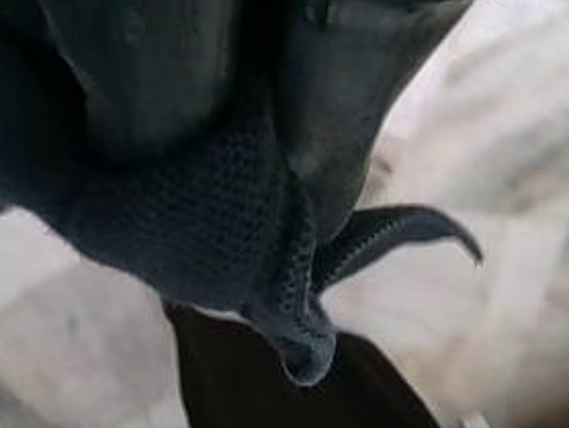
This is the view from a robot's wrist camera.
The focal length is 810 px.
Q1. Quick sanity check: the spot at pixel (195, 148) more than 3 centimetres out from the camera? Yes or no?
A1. yes

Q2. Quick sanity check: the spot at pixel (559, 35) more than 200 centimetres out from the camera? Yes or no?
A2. no

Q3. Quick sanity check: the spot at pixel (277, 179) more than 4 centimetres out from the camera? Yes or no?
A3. yes

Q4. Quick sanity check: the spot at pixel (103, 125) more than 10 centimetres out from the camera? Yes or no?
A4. no

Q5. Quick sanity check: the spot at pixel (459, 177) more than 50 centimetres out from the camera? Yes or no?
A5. yes

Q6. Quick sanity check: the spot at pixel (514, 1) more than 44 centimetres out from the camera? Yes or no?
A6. yes

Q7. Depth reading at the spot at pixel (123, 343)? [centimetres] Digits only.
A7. 109.1

